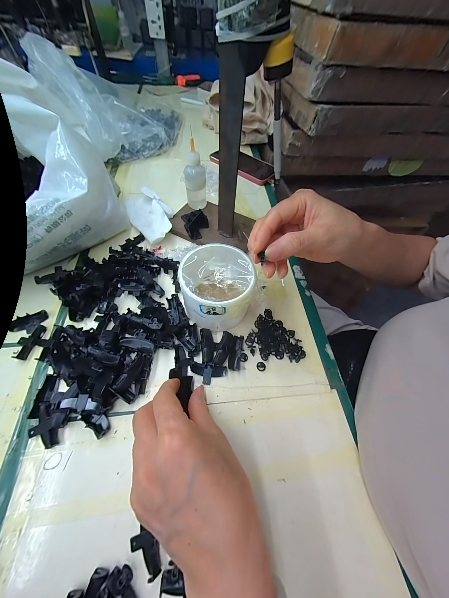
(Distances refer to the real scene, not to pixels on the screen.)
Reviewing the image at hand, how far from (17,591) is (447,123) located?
1.010 m

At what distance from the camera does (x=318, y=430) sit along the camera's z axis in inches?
8.24

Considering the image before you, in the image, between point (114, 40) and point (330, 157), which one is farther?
point (114, 40)

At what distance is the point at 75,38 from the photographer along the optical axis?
1.622ft

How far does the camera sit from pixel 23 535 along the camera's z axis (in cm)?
16.1

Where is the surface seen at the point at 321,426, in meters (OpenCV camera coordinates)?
(0.102, 0.135, 0.210)

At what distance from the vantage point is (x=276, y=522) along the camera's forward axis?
174 mm

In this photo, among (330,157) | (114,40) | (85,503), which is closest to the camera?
(85,503)

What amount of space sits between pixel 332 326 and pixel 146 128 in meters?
0.616

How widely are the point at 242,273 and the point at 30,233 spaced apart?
242 mm

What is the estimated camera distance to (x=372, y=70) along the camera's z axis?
0.377m

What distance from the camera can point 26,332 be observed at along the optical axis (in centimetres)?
24.6

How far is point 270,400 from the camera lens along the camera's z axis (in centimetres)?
22.2

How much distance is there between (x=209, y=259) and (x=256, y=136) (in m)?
0.476

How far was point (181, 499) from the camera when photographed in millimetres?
118

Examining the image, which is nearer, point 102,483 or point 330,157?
point 102,483

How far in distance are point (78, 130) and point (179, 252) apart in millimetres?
237

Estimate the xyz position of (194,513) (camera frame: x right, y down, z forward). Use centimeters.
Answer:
(-1.7, 12.3, 11.5)

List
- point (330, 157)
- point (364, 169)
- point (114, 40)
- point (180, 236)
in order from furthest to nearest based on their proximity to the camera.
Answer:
point (114, 40)
point (364, 169)
point (330, 157)
point (180, 236)

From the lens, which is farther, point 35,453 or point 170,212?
point 170,212

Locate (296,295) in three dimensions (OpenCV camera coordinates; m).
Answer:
(0.108, -0.005, 0.299)

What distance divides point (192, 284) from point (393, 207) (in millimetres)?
748

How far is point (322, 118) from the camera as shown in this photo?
421 millimetres
